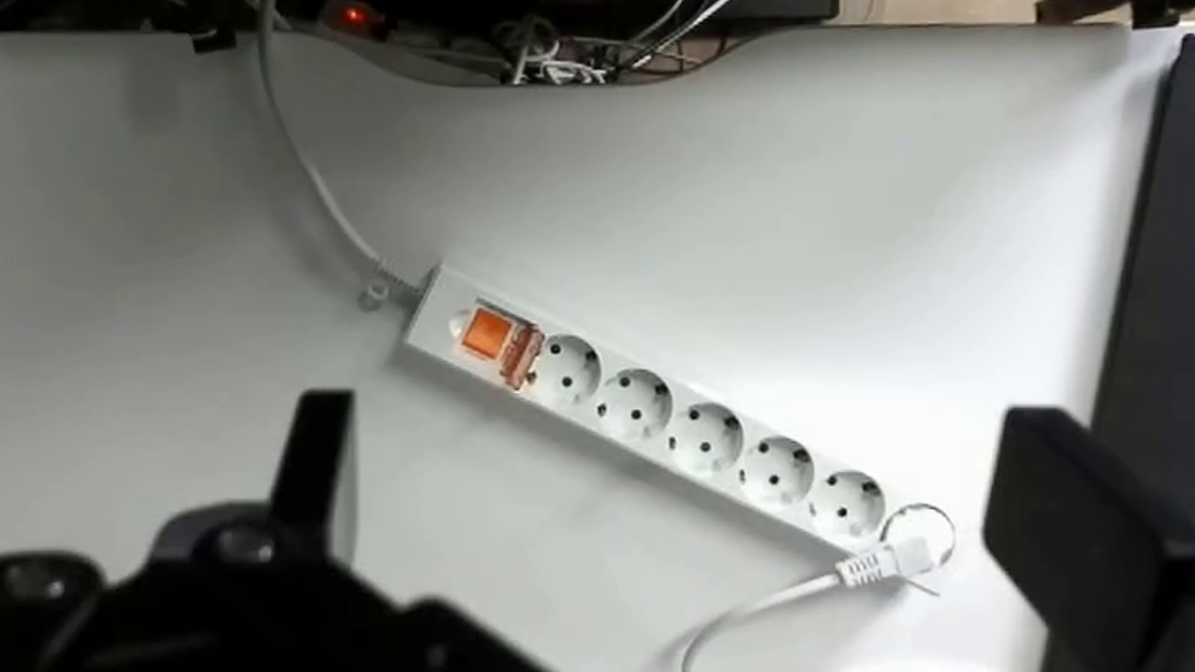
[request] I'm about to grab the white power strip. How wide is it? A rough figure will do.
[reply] 5 cm.
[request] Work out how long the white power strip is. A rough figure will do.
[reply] 28 cm.
